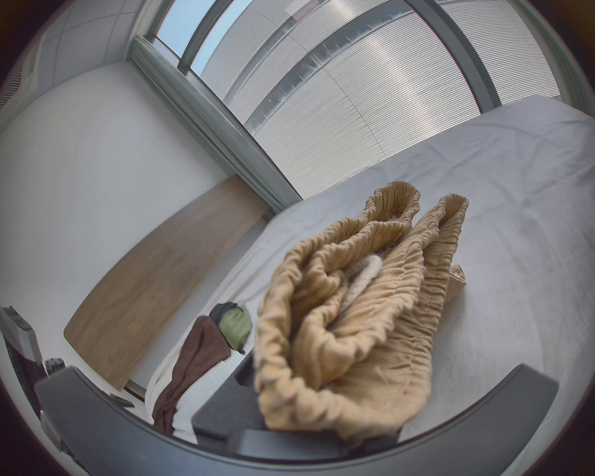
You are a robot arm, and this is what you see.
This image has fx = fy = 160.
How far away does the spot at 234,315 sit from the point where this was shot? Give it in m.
I'd estimate 0.392 metres.
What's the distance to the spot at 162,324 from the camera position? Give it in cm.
About 58.4 centimetres from the camera.
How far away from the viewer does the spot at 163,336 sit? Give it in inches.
It's roughly 22.6 inches from the lens.
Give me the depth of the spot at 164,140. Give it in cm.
88.3 centimetres from the camera.
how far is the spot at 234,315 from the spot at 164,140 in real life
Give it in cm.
Straight line: 133.0 centimetres.
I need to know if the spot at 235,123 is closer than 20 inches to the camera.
No.
